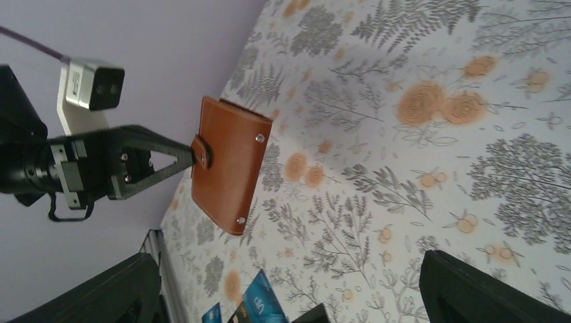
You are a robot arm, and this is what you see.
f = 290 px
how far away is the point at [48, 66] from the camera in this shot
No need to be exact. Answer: Depth: 51 cm.
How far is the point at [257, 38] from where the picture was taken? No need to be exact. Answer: Estimated at 60 cm.
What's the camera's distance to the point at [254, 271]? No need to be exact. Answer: It's roughly 39 cm from the lens.
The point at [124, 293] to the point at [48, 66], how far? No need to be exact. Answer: Estimated: 61 cm.
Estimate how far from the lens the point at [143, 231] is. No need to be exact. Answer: The camera is 73 cm from the point at [143, 231].
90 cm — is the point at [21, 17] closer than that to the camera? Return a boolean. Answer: True
